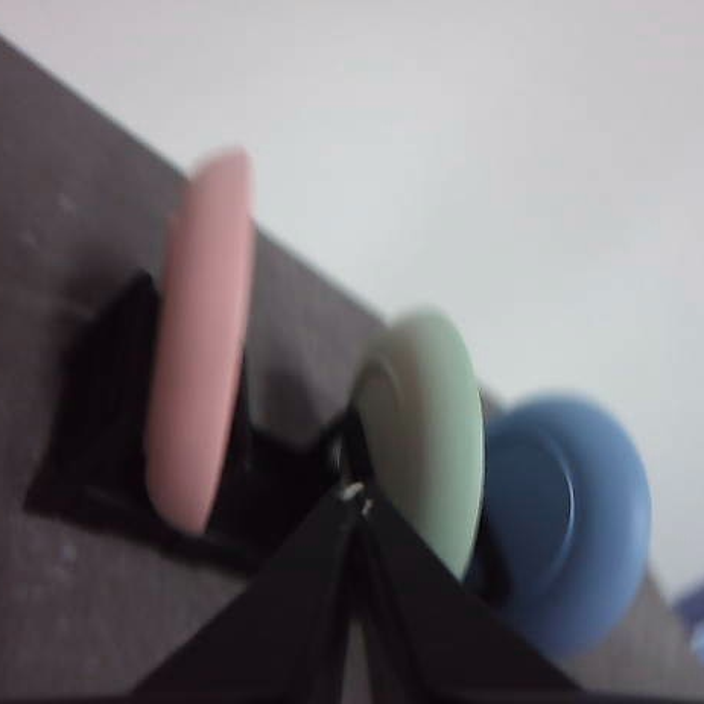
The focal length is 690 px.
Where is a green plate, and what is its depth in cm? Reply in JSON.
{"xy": [415, 391], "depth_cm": 38.2}
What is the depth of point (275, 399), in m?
0.568
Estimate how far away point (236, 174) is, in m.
0.297
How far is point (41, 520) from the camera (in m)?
0.332
